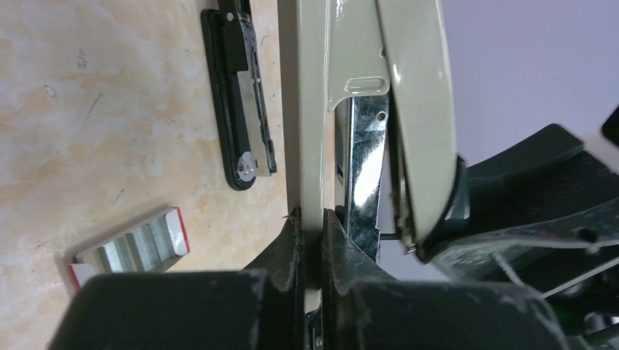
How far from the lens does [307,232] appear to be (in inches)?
4.25

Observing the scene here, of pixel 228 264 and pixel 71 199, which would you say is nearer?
pixel 71 199

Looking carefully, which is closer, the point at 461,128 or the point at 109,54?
the point at 109,54

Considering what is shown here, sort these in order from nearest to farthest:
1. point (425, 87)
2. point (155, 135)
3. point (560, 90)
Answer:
point (425, 87), point (155, 135), point (560, 90)

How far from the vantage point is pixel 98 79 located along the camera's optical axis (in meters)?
0.183

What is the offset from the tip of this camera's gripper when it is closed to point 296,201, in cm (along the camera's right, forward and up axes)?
(-0.6, -3.8, 1.0)

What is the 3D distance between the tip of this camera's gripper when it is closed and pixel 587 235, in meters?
0.132

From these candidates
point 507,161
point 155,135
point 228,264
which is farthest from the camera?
point 228,264

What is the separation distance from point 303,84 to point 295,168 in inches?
1.06

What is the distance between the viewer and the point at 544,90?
627 millimetres

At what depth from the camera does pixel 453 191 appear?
14.0 centimetres

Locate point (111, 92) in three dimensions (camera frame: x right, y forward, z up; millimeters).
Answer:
(-124, 191, 51)

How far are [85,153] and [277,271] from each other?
16.5 centimetres

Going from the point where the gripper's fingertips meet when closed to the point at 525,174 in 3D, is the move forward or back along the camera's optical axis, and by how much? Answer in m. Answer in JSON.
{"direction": "forward", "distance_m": 0.027}

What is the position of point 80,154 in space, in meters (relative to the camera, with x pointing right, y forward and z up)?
(-0.133, 0.178, 0.012)

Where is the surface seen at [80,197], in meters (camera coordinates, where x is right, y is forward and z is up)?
(-0.134, 0.179, -0.013)

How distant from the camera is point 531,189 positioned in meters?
0.175

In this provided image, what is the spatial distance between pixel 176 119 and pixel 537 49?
0.702 m

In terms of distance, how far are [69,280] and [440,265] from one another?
20.0 centimetres

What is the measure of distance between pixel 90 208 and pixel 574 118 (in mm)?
785

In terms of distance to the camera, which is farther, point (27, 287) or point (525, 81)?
point (525, 81)

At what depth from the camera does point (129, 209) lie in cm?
20.6

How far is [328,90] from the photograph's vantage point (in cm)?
10.7

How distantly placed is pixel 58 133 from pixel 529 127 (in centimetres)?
75.9

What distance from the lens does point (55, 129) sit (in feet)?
0.544

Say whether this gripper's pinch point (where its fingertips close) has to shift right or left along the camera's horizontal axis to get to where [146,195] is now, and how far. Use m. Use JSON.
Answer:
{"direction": "left", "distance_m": 0.116}

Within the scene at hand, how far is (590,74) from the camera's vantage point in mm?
592
